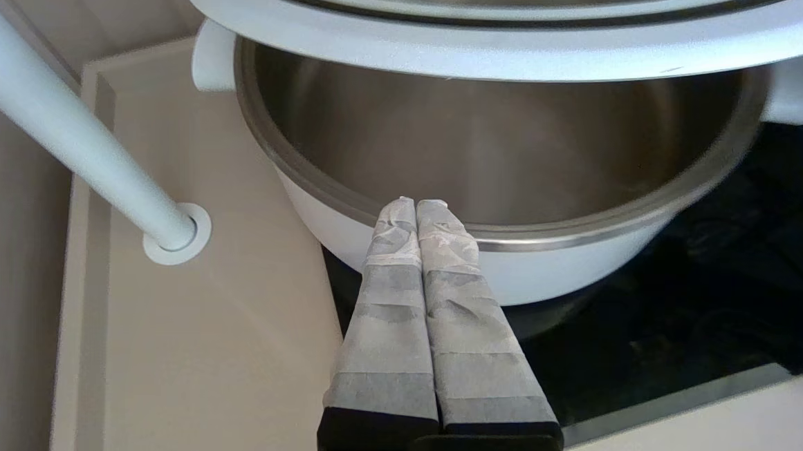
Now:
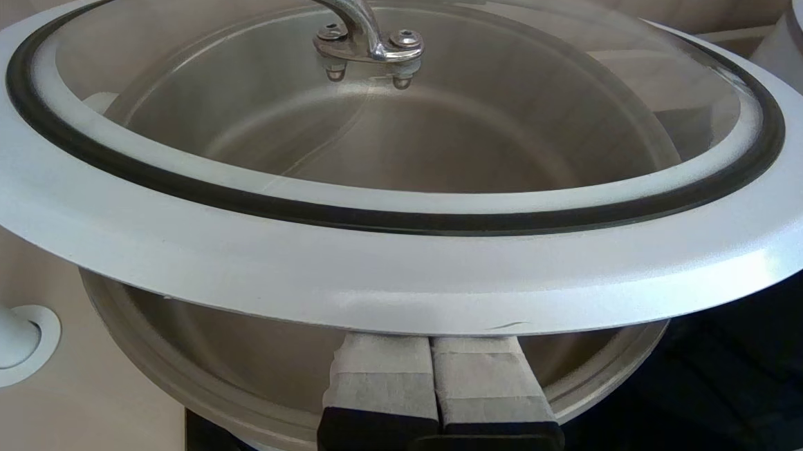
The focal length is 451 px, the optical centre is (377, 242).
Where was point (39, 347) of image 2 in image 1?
[197, 236]
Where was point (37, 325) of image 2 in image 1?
[193, 219]
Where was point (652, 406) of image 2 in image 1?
[726, 246]
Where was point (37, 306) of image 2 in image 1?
[190, 203]
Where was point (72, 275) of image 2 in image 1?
[208, 176]
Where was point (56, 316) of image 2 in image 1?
[203, 209]
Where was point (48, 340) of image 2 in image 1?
[203, 228]
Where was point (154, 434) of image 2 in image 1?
[304, 290]
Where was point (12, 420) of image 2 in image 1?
[192, 287]
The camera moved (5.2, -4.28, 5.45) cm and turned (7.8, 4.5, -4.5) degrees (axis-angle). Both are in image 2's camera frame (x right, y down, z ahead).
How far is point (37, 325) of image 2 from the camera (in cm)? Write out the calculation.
Match in image 1: (193, 219)
Lens distortion: small
Without the rotation = (193, 219) rotated by (-7.8, -4.5, 4.5) degrees = (150, 264)
Parallax in x = 150 - 37 = 113 px
Pixels from centre = 150 - 377 = -227 px
Depth = (focal length * move right - pixels from centre * move ahead) / parallax = (451 * 5.2 - (-227) * 5.45) / 113 = (2345.2 - (-1237.15)) / 113 = 3582.35 / 113 = 31.7 cm
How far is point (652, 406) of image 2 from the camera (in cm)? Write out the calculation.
Match in image 1: (726, 246)
Lens distortion: small
Without the rotation = (726, 246) rotated by (-7.8, -4.5, 4.5) degrees = (673, 331)
Parallax in y = 331 - 406 = -75 px
Pixels from centre = 331 - 242 = 89 px
Depth = (focal length * move down - pixels from centre * move ahead) / parallax = (451 * (-4.28) - 89 * 5.45) / (-75) = (-1930.28 - 485.05) / (-75) = -2415.33 / (-75) = 32.2 cm
